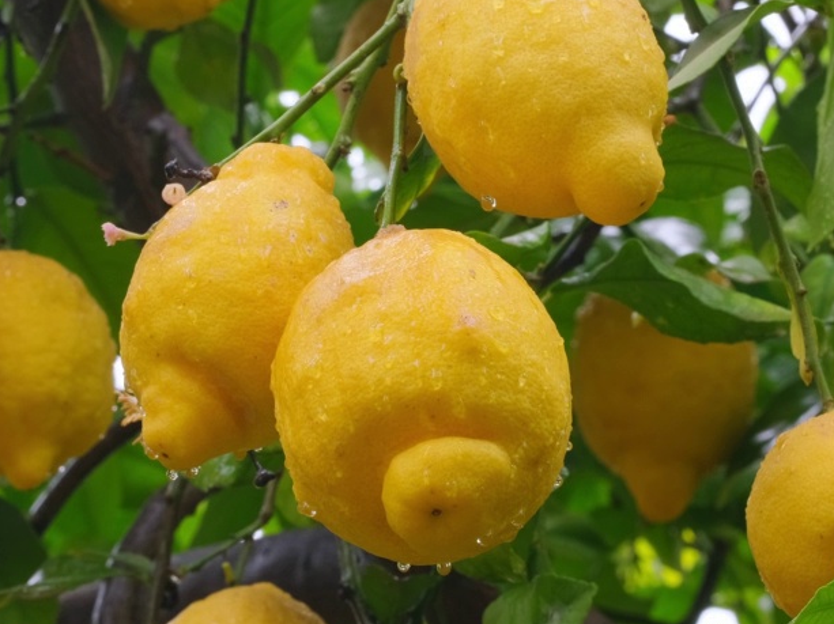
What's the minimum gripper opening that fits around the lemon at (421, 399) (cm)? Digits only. 7.5
